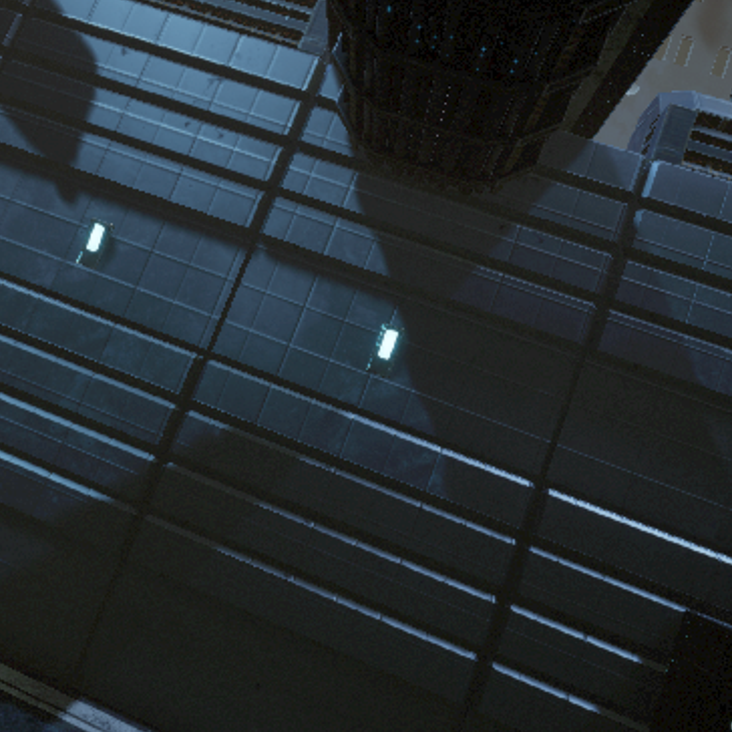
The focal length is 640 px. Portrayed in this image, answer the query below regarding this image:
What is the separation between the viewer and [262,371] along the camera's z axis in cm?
1119

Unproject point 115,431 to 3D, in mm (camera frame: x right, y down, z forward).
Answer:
(-4355, 1119, 10736)

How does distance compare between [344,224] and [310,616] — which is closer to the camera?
[310,616]

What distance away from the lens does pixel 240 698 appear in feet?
33.8

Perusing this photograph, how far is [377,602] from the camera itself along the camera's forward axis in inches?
409

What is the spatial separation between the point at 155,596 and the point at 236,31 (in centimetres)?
1066

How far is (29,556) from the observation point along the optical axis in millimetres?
10552

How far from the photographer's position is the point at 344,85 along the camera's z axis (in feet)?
33.8

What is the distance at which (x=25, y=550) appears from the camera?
10565mm

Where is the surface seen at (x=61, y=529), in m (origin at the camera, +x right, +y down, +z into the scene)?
(-5.18, 2.76, 10.44)

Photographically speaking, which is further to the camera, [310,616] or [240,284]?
[240,284]

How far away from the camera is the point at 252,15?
484 inches

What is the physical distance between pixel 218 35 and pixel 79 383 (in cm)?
701

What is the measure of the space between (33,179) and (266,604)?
884 centimetres

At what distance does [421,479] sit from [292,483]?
6.92 feet

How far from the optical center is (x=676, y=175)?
37.9 ft

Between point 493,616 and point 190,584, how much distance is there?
16.0ft

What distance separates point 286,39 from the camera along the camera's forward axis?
1225cm

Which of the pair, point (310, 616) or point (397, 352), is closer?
point (310, 616)

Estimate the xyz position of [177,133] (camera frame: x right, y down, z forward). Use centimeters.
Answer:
(-352, -431, 1153)

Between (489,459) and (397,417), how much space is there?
67.3 inches
